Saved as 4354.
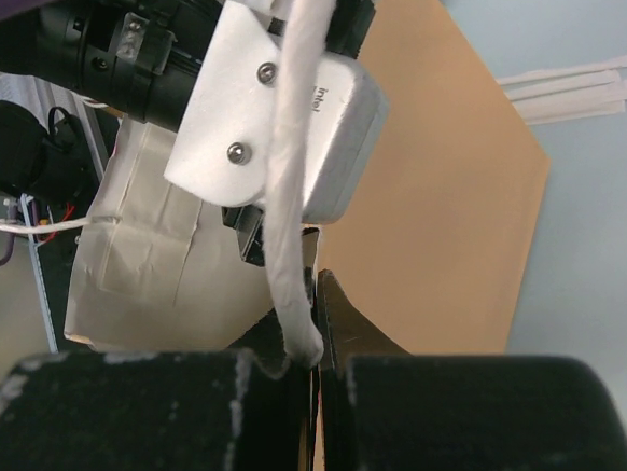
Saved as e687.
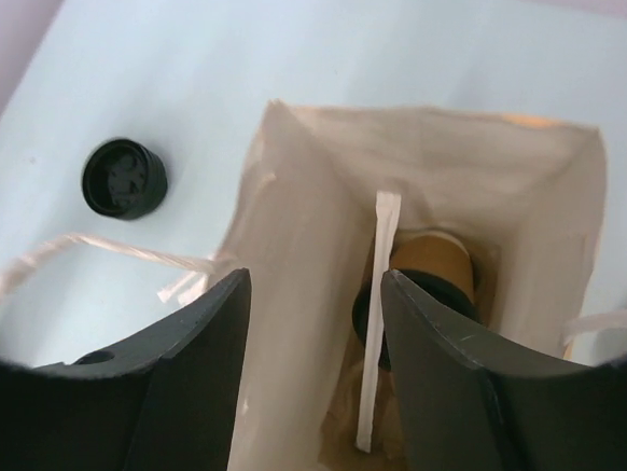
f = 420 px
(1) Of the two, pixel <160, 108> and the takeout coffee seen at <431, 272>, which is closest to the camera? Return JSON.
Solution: {"estimate": "takeout coffee seen at <431, 272>"}
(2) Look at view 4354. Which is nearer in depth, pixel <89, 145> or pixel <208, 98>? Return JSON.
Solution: {"estimate": "pixel <208, 98>"}
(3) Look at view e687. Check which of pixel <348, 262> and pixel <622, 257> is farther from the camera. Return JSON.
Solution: {"estimate": "pixel <622, 257>"}
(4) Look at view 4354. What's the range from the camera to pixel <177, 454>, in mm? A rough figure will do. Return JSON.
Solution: {"estimate_mm": 30}
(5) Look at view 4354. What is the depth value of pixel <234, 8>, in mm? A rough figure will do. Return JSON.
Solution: {"estimate_mm": 101}
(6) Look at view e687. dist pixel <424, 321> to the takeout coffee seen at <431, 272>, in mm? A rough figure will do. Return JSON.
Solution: {"estimate_mm": 188}
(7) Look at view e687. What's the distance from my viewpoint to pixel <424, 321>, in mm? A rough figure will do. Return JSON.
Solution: {"estimate_mm": 96}
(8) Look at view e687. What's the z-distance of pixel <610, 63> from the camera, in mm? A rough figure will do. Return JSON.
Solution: {"estimate_mm": 381}
